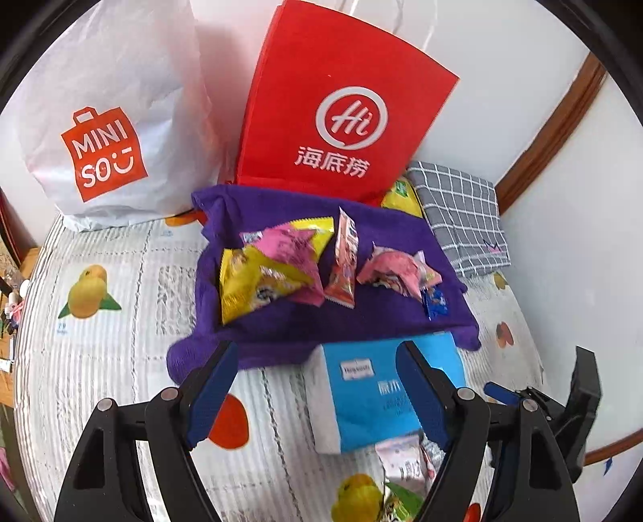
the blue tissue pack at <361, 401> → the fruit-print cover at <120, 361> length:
212 mm
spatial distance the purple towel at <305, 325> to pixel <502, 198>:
692 mm
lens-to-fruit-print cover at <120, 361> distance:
163 mm
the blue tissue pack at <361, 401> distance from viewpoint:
165 mm
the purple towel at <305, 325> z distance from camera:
248 mm
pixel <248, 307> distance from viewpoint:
188 mm
